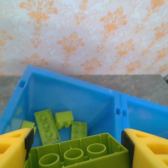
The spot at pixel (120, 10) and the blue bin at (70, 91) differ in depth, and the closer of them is the blue bin at (70, 91).
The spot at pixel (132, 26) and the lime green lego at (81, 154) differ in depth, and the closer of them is the lime green lego at (81, 154).
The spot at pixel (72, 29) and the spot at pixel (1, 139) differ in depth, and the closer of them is the spot at pixel (1, 139).
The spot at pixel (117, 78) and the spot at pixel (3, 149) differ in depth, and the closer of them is the spot at pixel (3, 149).
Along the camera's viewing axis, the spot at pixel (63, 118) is 25 cm out.
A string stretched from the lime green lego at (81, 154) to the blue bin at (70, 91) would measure 15 cm.
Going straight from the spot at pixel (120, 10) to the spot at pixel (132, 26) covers 5 cm.
